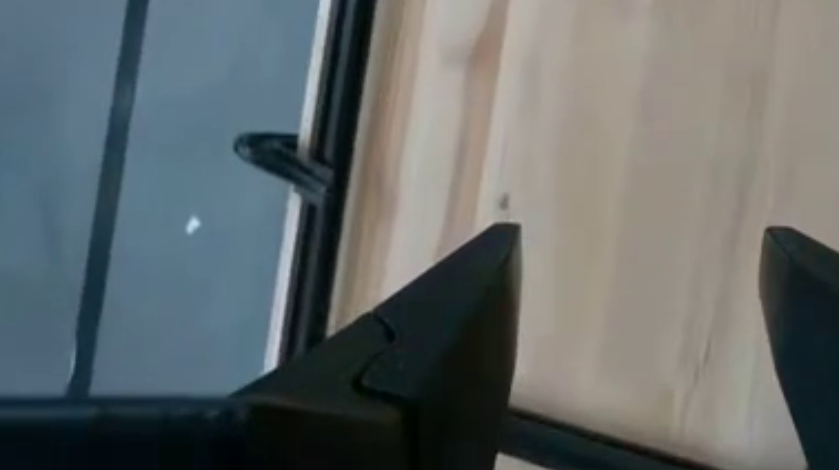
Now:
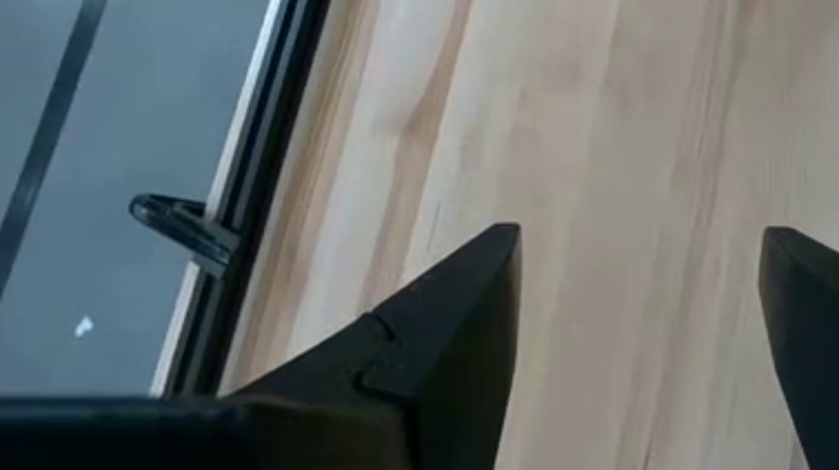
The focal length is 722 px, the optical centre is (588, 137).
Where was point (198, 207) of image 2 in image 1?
[292, 141]
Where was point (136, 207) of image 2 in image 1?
[240, 146]
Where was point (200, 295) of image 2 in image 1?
[305, 223]
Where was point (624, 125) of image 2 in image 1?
[675, 48]
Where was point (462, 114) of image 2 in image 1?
[521, 44]
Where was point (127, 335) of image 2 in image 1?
[232, 230]
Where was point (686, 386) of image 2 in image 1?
[741, 286]
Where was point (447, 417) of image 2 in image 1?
on the gripper
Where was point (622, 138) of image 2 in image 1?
[673, 61]
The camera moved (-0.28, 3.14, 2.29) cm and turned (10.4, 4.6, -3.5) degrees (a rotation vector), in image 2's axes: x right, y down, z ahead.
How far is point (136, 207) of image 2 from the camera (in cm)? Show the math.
Match in image 1: (240, 146)
Lens distortion: small
Corrected for the turn = (240, 146) rotated by (-10.4, -4.6, 3.5) degrees = (155, 258)
Shift in y = 258 - 207 = 51 px
Pixels from centre = 258 - 137 = 121 px
Depth = (focal length × move down - pixels from centre × move ahead) / shift = (722 × 3.14 - 121 × 2.29) / 51 = (2267.08 - 277.09) / 51 = 1989.99 / 51 = 39.0 cm
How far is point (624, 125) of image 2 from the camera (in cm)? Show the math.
Match in image 1: (675, 48)
Lens distortion: small
Corrected for the turn = (675, 48) rotated by (-10.4, -4.6, 3.5) degrees = (617, 183)
Shift in y = 183 - 125 = 58 px
Pixels from centre = 183 - 137 = 46 px
Depth = (focal length × move down - pixels from centre × move ahead) / shift = (722 × 3.14 - 46 × 2.29) / 58 = (2267.08 - 105.34) / 58 = 2161.74 / 58 = 37.3 cm
